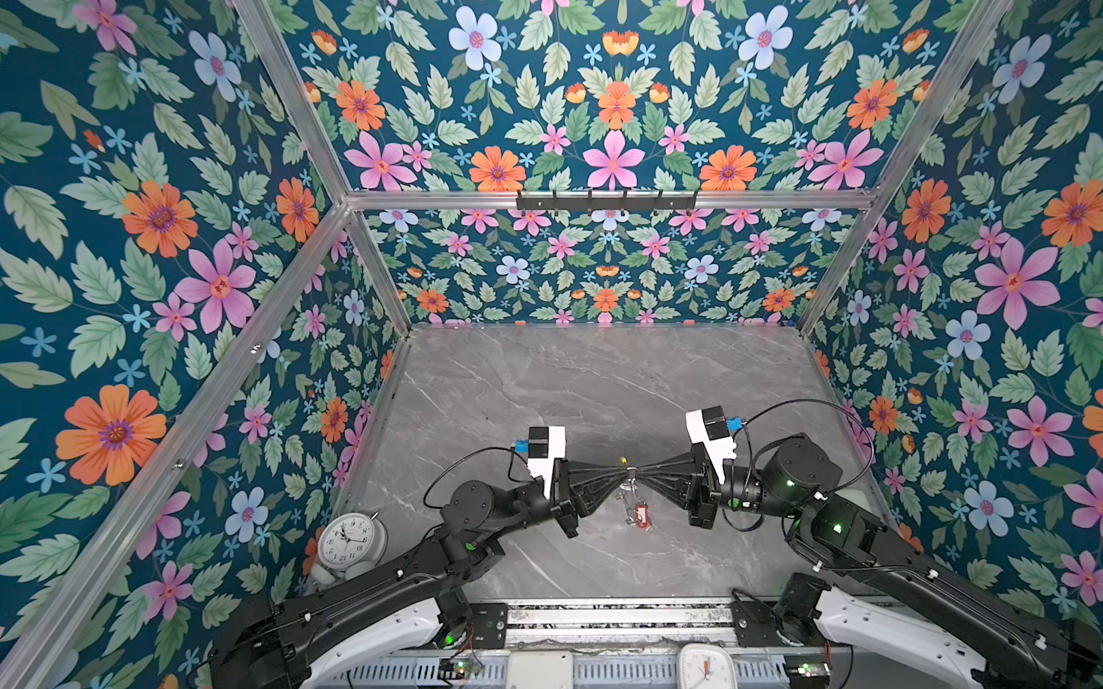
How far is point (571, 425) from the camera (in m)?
1.03
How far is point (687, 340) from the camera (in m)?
1.20
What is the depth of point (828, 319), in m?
1.17
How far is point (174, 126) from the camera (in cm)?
58.4
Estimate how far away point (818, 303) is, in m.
1.17
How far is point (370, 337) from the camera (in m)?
1.11
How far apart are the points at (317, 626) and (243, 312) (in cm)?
53.2
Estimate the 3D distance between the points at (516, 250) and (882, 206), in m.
0.86
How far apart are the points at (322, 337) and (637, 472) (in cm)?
76.1
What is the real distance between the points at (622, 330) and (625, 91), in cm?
60.2
